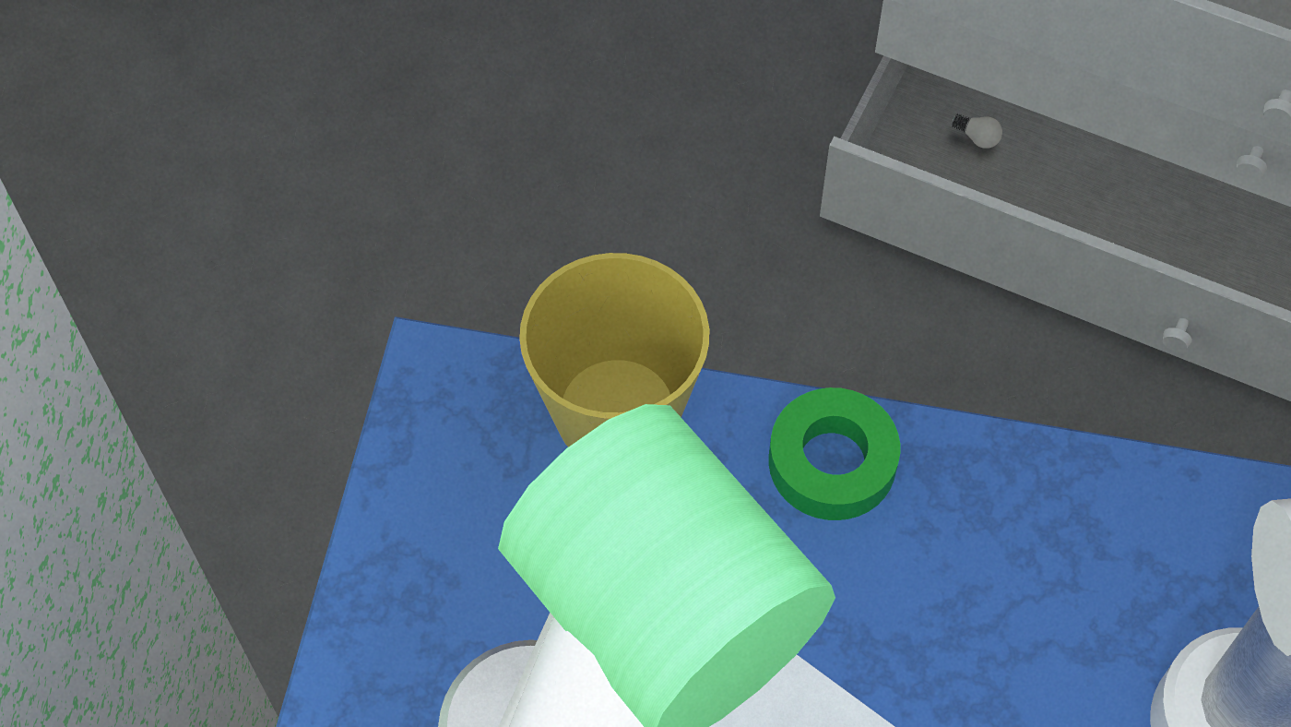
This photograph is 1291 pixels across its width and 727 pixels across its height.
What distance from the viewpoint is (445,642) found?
93.8 cm

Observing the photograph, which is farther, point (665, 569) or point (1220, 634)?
point (1220, 634)

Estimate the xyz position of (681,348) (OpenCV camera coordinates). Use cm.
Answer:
(1.8, -0.7, 96.5)

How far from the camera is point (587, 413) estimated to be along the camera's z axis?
90.5 centimetres

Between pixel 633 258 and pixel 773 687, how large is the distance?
0.697 ft

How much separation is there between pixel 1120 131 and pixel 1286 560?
1.228 metres

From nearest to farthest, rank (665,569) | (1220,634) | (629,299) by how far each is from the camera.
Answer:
(665,569)
(1220,634)
(629,299)

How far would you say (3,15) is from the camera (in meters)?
2.195

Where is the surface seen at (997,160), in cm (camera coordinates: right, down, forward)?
(37.0, -21.3, 208.5)

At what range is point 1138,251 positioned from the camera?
2031 millimetres

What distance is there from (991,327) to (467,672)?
1.270 m

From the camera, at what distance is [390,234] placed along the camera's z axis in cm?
205.7

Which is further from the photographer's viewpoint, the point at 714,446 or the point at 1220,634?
the point at 714,446

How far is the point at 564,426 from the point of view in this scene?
94.4cm

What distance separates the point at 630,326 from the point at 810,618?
469 mm

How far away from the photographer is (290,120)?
83.72 inches

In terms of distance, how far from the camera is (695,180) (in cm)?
208.8

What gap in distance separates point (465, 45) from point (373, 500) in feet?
4.171

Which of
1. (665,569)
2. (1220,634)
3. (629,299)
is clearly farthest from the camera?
(629,299)

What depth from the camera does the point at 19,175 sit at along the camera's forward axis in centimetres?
209.3

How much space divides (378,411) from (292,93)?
1.214 m

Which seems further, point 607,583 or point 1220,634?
point 1220,634

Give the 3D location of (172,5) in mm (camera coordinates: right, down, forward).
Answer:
(-524, -396, 2201)
